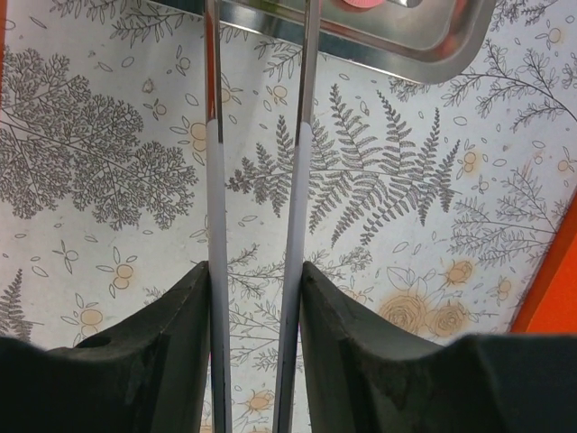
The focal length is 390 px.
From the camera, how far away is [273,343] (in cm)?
27.0

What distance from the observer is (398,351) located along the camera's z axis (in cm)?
6.6

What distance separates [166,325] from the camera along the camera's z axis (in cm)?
8.3

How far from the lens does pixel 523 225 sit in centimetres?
30.1

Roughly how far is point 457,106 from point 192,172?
0.176m

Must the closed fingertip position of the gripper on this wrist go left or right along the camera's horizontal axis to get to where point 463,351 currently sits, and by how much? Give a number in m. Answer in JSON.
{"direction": "right", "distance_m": 0.028}

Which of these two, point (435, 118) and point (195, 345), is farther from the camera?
point (435, 118)

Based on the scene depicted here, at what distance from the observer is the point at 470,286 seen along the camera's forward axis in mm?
303

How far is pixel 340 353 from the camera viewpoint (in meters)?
0.068

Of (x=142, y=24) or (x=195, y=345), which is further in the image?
(x=142, y=24)

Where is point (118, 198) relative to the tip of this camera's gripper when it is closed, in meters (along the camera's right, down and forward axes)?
(-0.086, -0.030, 0.071)

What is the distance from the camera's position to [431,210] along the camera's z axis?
0.277 meters

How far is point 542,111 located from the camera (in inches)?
11.04

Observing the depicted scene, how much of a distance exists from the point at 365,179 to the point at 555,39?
0.156 metres

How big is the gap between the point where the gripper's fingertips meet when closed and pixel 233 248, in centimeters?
9.9

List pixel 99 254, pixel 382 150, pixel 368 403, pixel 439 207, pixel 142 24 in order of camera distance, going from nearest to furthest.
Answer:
pixel 368 403, pixel 142 24, pixel 99 254, pixel 382 150, pixel 439 207

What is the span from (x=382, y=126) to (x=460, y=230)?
0.098 m

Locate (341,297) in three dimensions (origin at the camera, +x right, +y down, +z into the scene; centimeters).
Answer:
(1.4, 2.2, 10.5)

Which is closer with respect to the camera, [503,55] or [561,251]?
[503,55]

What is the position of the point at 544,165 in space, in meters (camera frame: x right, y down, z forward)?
(0.183, -0.036, 0.292)

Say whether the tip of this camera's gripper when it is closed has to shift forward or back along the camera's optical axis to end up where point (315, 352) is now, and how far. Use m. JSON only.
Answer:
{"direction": "back", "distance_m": 0.052}

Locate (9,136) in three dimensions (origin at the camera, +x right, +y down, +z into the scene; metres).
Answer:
(-0.149, -0.043, 0.196)

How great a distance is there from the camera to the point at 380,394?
0.051 metres

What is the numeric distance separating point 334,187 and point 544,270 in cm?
18.7

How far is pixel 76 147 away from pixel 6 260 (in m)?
0.078

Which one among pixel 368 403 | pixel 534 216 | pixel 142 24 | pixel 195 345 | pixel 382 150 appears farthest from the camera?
pixel 534 216

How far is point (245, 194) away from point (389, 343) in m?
0.177
